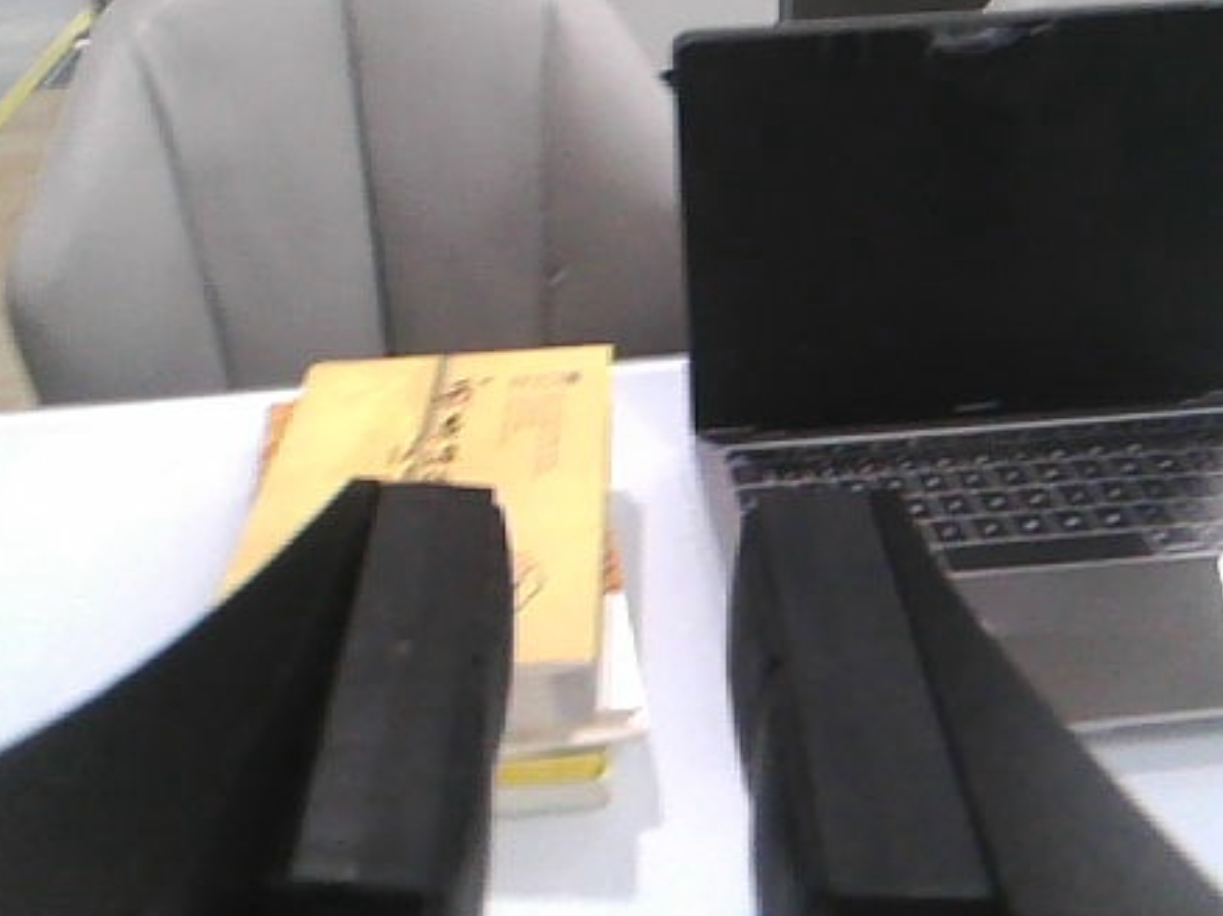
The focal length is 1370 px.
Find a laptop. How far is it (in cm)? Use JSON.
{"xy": [978, 235], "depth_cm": 66.7}
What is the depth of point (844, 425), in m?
0.691
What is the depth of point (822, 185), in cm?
65.1
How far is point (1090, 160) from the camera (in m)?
0.661
